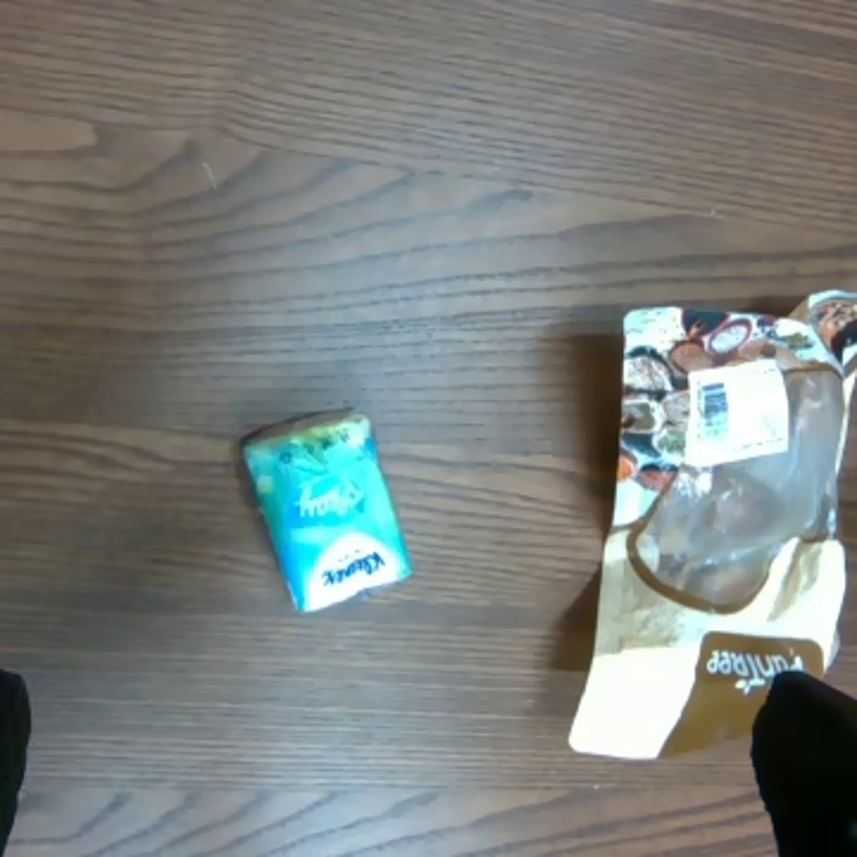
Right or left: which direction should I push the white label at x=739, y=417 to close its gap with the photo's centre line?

left

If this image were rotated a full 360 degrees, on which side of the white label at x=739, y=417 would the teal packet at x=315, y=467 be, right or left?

left

